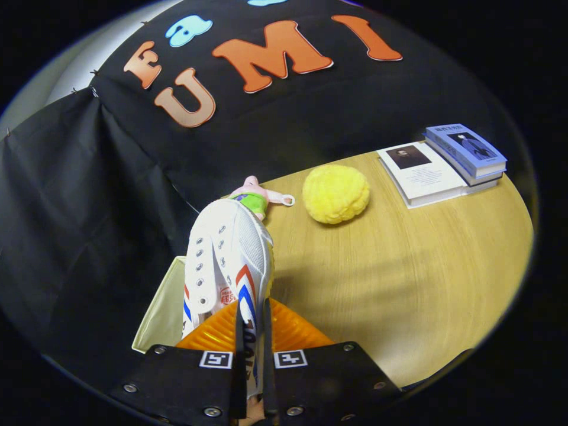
Seen from the camera, the wooden table seen at column 403, row 278 lies at a depth of 29.0 cm.
The depth of the yellow plush ball seen at column 335, row 193 is 40.6 cm.
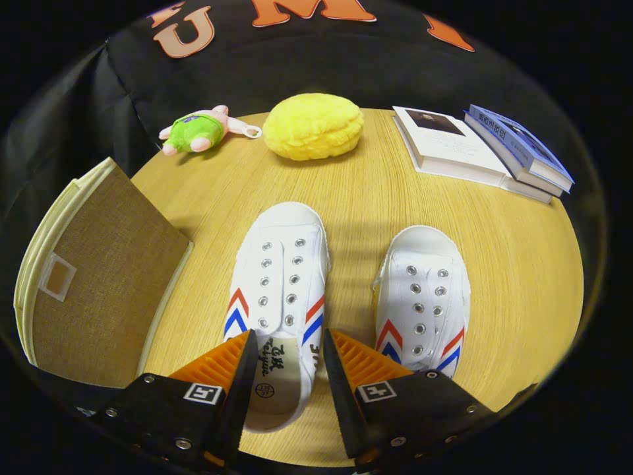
Seen from the camera, the spot at column 374, row 178 lies at a depth of 30.4 cm.
The depth of the spot at column 346, row 188 is 29.9 cm.
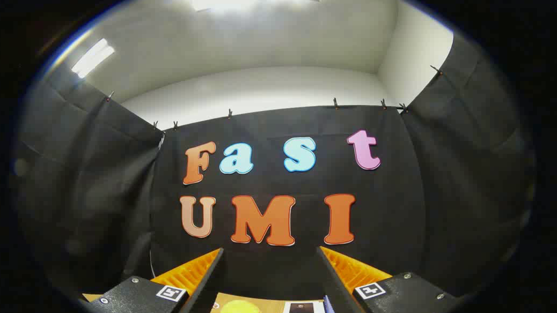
Seen from the camera, the spot at column 319, row 104 lies at a depth of 130.3 cm.
The depth of the spot at column 408, row 147 is 91.4 cm.
